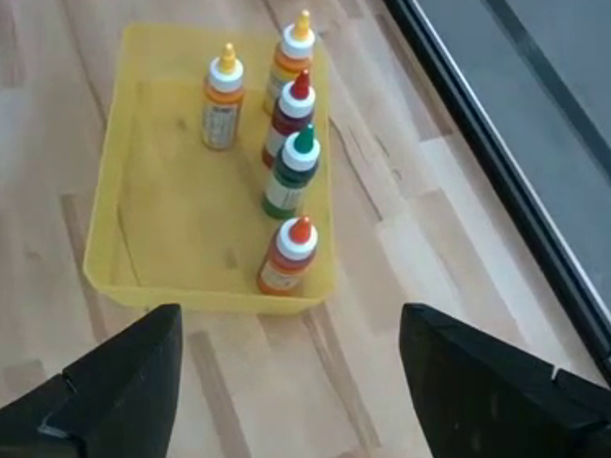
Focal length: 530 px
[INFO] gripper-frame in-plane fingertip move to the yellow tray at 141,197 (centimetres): left 11.1; down 7.6
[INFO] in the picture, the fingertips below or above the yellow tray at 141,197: below
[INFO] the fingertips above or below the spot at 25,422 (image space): above
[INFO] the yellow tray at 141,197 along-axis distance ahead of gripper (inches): 14.4
